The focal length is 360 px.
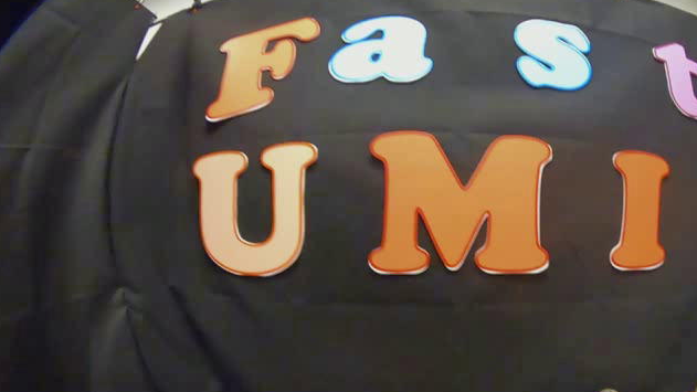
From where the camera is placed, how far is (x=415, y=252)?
61.0cm

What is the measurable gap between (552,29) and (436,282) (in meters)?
0.67

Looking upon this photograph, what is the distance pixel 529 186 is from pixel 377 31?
1.650 feet

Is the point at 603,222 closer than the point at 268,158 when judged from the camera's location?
Yes

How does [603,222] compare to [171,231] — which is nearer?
[603,222]

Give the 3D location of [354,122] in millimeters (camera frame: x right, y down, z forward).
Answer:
(4, -163, 668)

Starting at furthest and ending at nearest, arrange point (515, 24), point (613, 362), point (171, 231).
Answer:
point (171, 231), point (515, 24), point (613, 362)

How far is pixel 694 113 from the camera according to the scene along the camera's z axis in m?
0.47

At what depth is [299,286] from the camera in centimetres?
66.8

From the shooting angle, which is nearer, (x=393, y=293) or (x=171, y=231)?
(x=393, y=293)

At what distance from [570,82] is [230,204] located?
743mm

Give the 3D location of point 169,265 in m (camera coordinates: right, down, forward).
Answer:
(-0.446, 0.158, 0.756)

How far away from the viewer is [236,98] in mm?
760

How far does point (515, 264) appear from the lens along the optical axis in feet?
1.86

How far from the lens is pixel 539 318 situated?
1.798ft

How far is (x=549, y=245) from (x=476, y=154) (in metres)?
0.24

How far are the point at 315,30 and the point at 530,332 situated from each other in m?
0.89

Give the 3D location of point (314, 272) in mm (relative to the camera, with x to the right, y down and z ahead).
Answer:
(-70, 162, 660)

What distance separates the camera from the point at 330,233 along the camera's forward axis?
0.65 m

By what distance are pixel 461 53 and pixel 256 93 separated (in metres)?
0.44

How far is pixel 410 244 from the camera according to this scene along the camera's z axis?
0.61m

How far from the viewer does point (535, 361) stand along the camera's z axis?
53.9 cm

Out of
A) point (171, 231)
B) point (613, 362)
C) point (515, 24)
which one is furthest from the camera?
point (171, 231)
